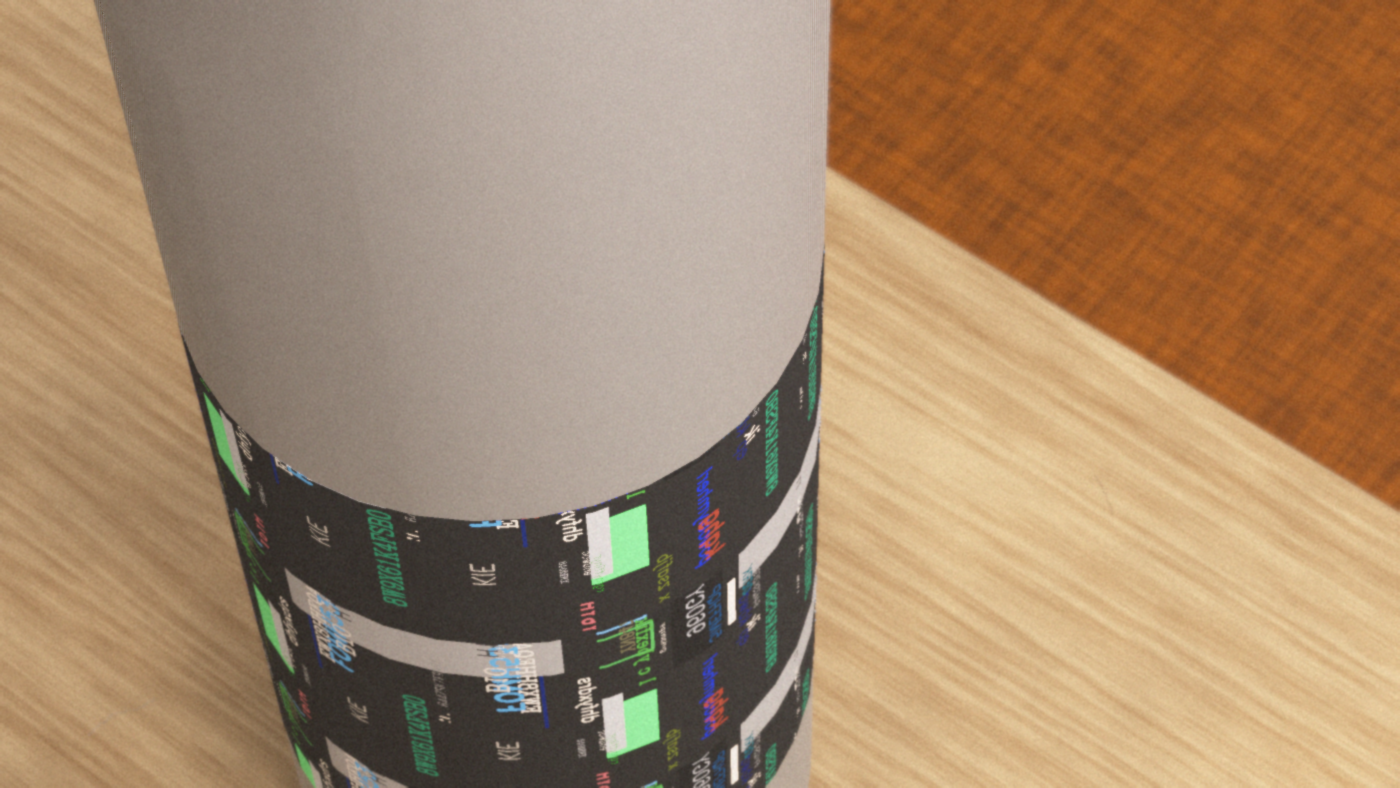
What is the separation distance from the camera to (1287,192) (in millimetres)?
1394

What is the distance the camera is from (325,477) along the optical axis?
428 millimetres

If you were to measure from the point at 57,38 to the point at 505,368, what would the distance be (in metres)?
0.300

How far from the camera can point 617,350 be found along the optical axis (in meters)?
0.401

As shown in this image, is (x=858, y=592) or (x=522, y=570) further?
(x=858, y=592)

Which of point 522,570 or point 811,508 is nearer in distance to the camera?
point 522,570

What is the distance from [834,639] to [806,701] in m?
0.054

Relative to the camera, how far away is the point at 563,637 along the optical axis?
17.90 inches

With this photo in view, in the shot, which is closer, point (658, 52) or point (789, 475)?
point (658, 52)

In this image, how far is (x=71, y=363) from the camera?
2.059ft

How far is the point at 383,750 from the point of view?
493 millimetres

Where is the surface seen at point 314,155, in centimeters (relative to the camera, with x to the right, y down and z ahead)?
(-4.2, -2.6, 36.6)

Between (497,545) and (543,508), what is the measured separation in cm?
1.0

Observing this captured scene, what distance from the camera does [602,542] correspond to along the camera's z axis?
0.436 m

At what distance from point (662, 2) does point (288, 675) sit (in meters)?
0.172

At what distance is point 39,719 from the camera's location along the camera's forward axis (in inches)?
23.11

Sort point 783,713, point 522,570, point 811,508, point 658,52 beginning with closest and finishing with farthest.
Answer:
point 658,52 → point 522,570 → point 811,508 → point 783,713

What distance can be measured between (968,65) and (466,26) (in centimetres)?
109.2

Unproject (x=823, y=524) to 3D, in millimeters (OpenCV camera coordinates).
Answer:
(22, 24, 606)

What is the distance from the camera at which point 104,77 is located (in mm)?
664

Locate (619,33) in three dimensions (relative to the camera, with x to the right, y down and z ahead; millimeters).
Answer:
(-9, -39, 360)

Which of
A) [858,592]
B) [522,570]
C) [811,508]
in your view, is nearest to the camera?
[522,570]

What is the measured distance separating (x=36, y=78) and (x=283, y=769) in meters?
0.164
